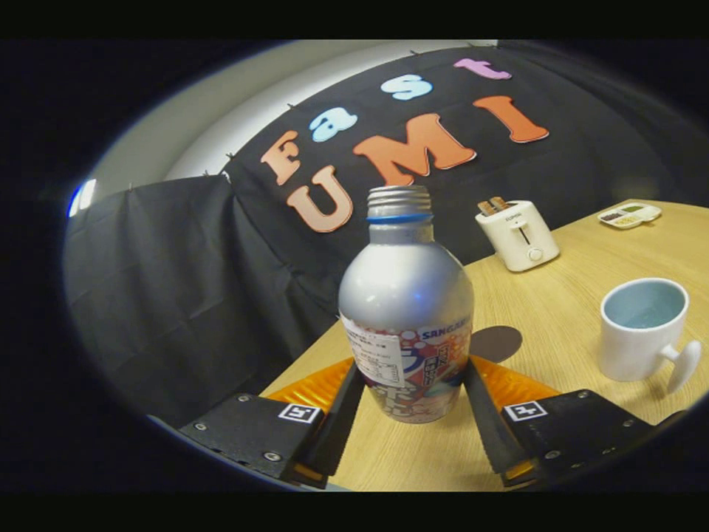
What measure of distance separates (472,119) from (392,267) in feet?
2.836

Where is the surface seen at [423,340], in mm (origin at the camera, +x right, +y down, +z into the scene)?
(27, 35, 92)

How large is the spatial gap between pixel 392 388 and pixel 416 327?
4.8 cm

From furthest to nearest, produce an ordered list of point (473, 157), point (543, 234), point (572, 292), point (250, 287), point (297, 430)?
1. point (250, 287)
2. point (473, 157)
3. point (543, 234)
4. point (572, 292)
5. point (297, 430)

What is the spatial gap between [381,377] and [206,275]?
1284mm

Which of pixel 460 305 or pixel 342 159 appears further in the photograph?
pixel 342 159

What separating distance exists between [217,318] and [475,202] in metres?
1.287

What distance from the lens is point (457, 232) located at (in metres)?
0.835

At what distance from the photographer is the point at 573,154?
0.471m

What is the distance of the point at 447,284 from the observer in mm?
93

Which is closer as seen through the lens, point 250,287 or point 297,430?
point 297,430

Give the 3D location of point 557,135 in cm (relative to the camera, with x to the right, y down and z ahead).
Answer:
(63.9, -53.4, 47.5)

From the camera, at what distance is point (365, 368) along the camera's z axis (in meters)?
0.115

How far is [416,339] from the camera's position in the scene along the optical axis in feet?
0.302

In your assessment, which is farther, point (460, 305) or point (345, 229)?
point (345, 229)

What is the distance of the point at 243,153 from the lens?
4.091 ft

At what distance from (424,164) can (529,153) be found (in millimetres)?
388

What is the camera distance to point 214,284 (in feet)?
3.681

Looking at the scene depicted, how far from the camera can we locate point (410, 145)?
781 mm

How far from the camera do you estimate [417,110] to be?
698 mm

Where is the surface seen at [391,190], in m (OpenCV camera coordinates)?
(0.015, -0.037, 0.098)

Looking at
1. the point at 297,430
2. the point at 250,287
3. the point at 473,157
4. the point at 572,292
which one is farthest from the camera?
the point at 250,287

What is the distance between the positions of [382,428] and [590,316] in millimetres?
318
